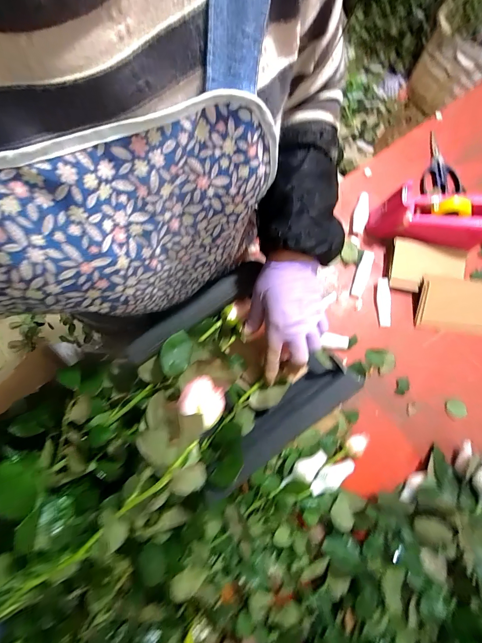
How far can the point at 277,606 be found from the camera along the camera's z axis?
457mm

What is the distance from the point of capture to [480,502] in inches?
17.60

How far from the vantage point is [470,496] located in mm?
458

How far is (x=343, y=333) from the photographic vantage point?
0.53m

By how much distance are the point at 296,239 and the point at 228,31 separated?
0.574 feet

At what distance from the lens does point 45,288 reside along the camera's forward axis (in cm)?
21.1

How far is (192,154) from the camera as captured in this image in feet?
0.67

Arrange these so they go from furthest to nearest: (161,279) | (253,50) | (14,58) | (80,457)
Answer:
(80,457) > (161,279) > (253,50) > (14,58)

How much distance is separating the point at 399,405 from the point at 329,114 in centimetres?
47.8

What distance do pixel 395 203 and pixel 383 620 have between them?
2.137ft

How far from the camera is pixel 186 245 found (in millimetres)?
272

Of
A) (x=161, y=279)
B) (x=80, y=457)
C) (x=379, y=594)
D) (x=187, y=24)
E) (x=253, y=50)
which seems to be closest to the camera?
(x=187, y=24)

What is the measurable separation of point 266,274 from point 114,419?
25.3cm

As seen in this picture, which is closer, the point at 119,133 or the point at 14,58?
the point at 14,58

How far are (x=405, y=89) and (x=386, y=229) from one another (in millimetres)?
1517

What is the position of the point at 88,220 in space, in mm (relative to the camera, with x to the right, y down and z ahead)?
(-103, -69, 192)

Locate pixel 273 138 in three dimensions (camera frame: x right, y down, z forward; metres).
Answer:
(0.025, -0.145, 0.223)

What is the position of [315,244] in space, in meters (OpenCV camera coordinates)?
(0.080, -0.084, 0.305)

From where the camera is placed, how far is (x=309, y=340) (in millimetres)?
348

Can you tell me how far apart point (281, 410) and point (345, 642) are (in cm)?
36.3

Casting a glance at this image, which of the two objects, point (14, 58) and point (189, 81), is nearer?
point (14, 58)

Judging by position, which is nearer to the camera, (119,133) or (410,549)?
(119,133)

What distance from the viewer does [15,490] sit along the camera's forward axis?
0.689 ft
